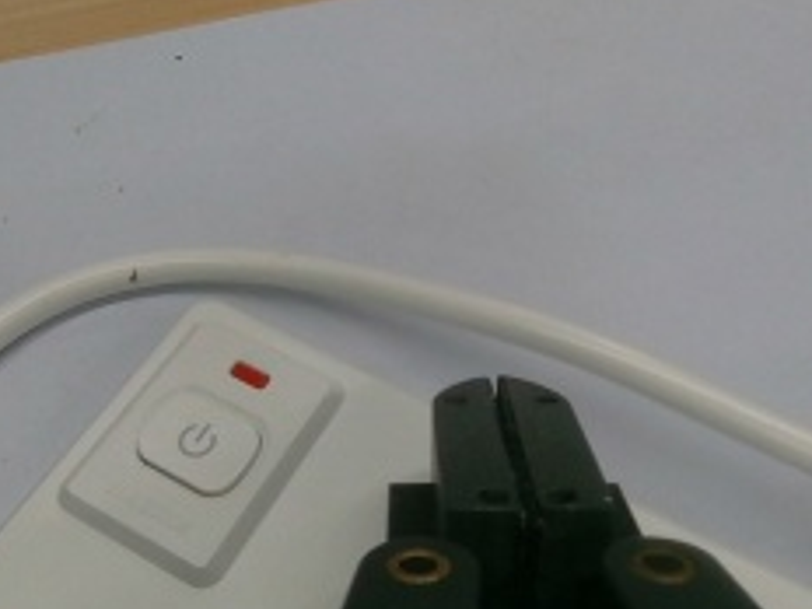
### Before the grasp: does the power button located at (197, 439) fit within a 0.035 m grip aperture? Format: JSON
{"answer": true}

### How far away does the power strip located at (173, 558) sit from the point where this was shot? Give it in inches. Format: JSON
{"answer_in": 4}

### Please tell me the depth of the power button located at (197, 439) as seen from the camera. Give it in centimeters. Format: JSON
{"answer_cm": 12}

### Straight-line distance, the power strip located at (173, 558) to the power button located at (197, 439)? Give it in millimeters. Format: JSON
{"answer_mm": 19}

